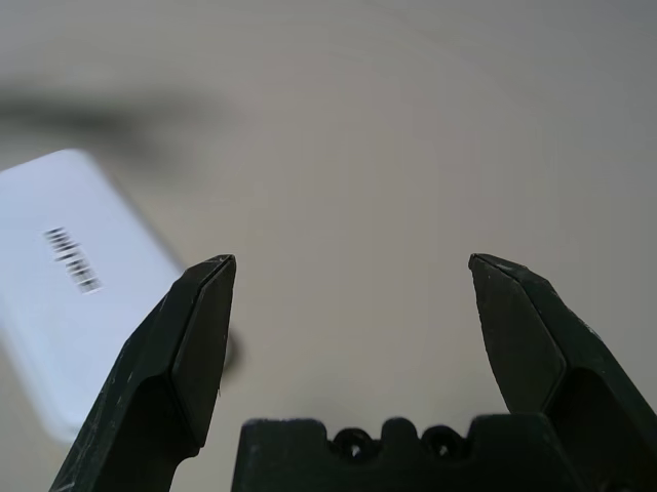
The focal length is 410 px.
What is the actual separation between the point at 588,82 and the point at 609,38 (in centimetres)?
16.0

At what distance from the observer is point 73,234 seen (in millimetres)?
266

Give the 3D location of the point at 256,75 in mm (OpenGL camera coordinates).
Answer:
(-70, 178, -420)

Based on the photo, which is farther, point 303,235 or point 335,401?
point 303,235

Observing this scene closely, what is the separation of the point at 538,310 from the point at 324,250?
196 millimetres

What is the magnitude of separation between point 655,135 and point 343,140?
0.320 meters

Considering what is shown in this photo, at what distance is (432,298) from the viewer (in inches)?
10.14

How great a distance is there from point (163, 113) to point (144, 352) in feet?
1.109

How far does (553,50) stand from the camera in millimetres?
516

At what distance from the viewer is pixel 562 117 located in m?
0.410

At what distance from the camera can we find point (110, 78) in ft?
1.302

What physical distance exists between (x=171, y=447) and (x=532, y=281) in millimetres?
88

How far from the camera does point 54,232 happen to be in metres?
0.266

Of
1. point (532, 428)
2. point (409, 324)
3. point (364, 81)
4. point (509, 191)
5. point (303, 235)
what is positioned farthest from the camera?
point (364, 81)

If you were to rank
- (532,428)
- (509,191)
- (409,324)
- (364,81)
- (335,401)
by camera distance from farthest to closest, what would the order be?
(364,81) → (509,191) → (409,324) → (335,401) → (532,428)

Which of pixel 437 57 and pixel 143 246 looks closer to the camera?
pixel 143 246

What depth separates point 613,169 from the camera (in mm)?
359

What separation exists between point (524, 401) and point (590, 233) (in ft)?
0.893

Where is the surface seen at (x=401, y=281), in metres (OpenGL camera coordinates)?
(0.052, -0.024, -0.265)

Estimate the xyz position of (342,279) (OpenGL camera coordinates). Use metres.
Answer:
(0.013, -0.022, -0.264)

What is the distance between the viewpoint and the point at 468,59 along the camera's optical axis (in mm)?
480

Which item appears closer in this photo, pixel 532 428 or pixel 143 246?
pixel 532 428

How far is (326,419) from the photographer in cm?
20.7
